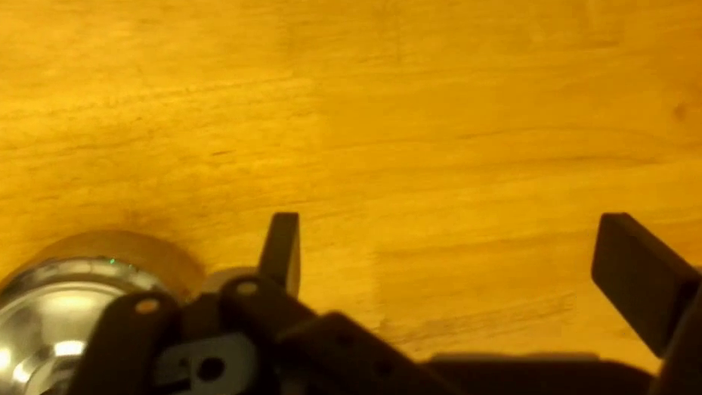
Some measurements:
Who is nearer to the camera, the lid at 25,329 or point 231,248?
the lid at 25,329

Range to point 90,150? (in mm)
305 mm

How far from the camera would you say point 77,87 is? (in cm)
29.8 cm

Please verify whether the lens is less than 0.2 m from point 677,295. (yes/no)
yes

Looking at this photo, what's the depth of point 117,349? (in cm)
9.6 cm

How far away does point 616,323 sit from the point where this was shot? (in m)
0.377 m

